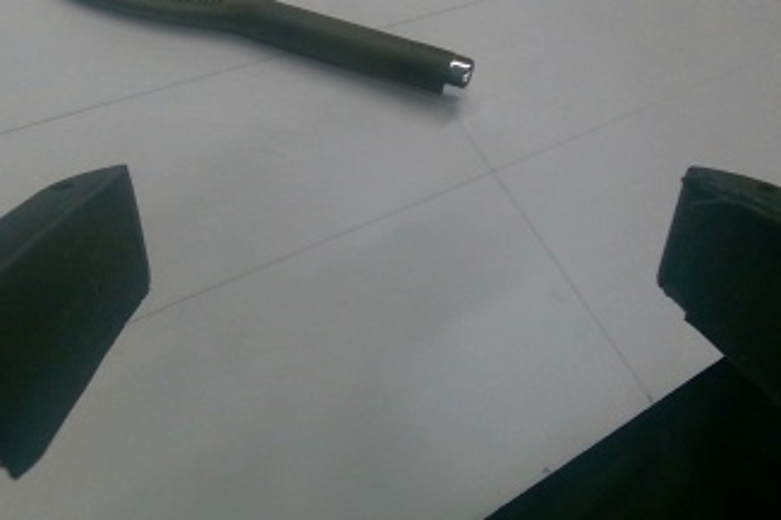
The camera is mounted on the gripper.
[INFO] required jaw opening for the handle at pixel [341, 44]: 1.8 cm
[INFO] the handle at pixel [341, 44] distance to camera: 22.9 cm
